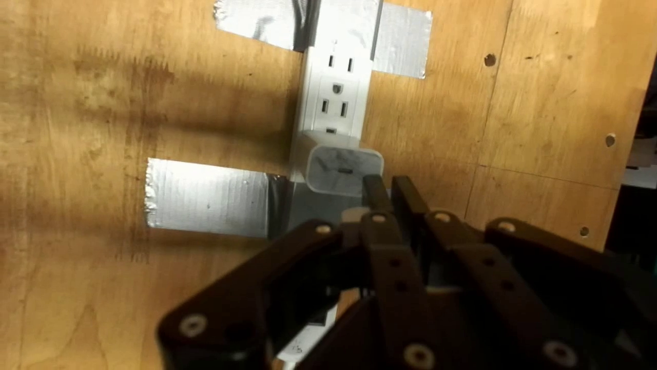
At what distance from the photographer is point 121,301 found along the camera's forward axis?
0.855ft

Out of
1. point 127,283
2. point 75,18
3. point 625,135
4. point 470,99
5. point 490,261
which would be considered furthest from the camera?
point 625,135

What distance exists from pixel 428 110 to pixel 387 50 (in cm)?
5.5

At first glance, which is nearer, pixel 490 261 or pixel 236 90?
pixel 490 261

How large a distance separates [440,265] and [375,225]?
0.075 ft

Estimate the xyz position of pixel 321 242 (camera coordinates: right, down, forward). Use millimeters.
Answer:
(-3, 17, 112)

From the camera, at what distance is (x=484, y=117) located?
0.30m

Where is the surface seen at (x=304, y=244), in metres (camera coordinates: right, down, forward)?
(-0.007, 0.017, 0.110)

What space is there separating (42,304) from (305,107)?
0.22m

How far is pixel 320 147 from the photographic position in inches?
7.81

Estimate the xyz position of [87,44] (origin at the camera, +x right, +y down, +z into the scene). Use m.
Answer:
(-0.153, -0.090, 0.238)

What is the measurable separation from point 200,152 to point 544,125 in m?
0.27

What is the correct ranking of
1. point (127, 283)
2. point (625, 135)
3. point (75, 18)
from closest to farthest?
point (75, 18), point (127, 283), point (625, 135)

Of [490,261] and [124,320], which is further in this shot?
[124,320]

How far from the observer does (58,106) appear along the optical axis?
0.786 ft

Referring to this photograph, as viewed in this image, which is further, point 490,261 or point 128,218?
point 128,218

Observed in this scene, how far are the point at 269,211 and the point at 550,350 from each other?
8.83 inches

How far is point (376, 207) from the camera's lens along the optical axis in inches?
5.42

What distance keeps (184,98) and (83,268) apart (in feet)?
0.44

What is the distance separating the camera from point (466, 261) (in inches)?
3.74

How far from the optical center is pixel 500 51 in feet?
0.97

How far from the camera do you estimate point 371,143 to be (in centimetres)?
28.5

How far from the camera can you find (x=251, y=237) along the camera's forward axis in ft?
0.90
